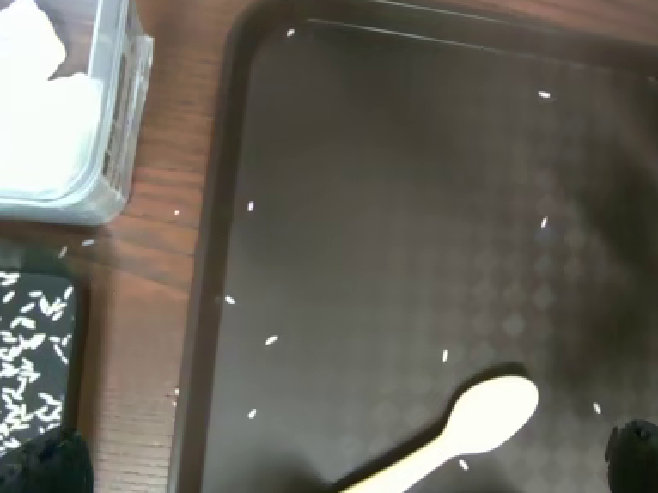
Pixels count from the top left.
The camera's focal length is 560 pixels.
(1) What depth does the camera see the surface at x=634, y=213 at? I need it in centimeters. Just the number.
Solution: 33.2
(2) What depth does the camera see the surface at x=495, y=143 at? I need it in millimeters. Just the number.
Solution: 328
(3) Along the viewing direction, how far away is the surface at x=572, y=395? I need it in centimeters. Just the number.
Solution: 31.1
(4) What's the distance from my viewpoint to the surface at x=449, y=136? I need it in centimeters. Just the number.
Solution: 32.6
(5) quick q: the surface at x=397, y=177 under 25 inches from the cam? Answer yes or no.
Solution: Yes
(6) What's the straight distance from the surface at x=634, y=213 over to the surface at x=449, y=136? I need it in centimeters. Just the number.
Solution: 12.4
